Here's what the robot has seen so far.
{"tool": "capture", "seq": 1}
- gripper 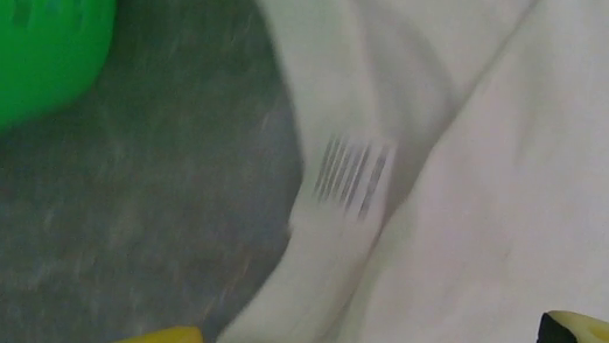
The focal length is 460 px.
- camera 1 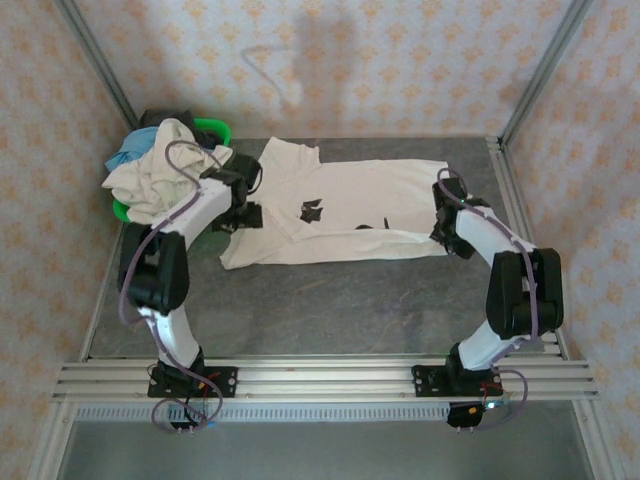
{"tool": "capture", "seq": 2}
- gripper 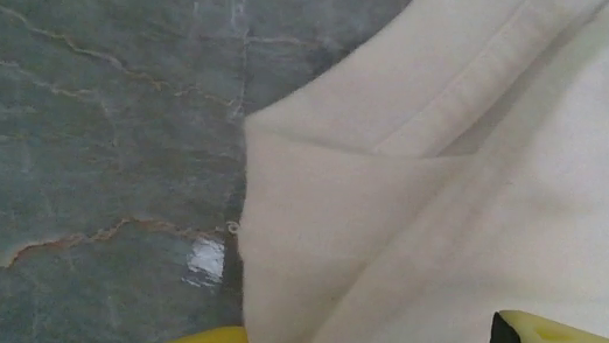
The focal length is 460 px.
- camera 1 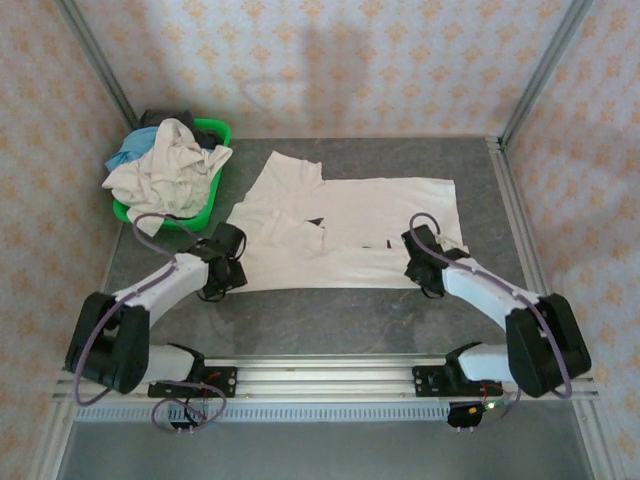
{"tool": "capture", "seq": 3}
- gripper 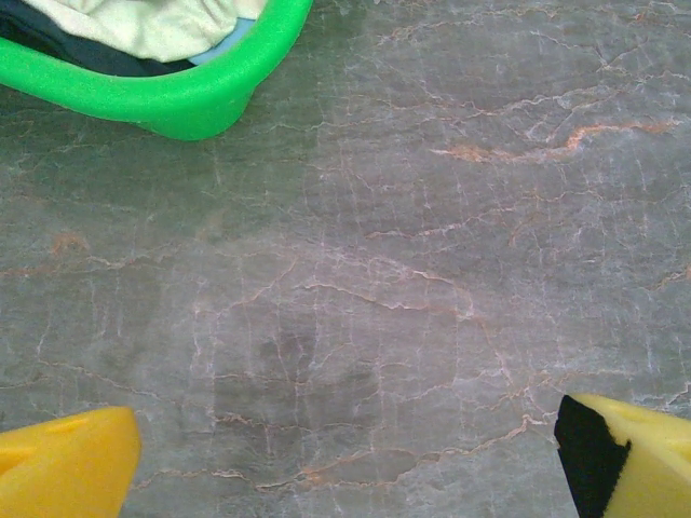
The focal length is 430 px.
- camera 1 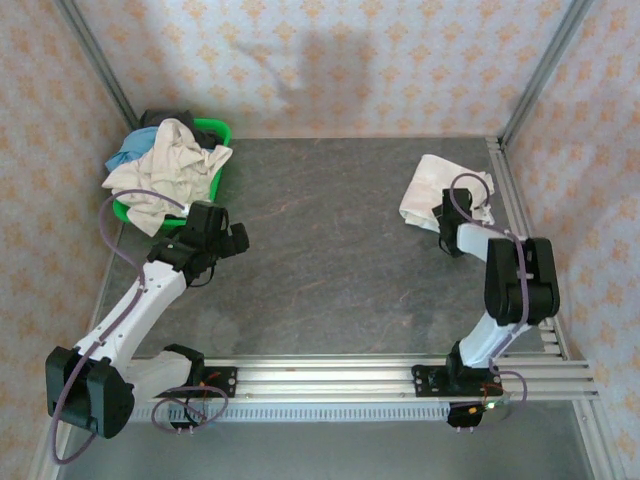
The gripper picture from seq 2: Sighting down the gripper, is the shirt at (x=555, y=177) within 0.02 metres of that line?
no
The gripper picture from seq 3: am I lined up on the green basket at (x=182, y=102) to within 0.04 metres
no
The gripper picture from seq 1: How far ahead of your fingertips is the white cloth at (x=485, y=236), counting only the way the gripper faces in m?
roughly 0.065 metres
